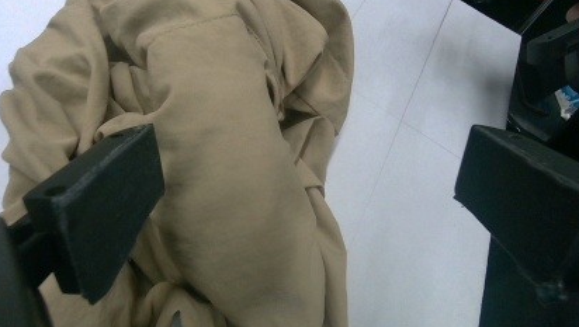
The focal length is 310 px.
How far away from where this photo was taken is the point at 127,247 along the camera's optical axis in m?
0.074

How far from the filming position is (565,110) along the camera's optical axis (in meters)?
0.765

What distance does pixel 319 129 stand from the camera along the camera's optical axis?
0.674 ft

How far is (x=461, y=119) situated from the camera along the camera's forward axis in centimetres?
30.7

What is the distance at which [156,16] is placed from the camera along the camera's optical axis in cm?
14.4

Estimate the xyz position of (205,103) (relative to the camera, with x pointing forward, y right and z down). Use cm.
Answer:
(11.0, -3.0, -2.2)

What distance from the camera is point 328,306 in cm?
16.8

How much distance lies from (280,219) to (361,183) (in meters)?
0.133

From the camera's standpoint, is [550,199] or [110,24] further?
[110,24]

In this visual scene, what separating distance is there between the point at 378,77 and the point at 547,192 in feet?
0.835

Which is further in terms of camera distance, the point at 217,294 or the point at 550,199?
the point at 217,294

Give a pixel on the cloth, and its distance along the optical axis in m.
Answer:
(218, 101), 0.113 m

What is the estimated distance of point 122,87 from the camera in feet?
0.496

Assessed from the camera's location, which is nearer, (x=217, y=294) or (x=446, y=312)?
(x=217, y=294)

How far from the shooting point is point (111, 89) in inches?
6.04

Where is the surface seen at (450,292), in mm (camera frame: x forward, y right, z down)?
(222, 119, 95)

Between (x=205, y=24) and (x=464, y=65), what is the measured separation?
0.325 metres
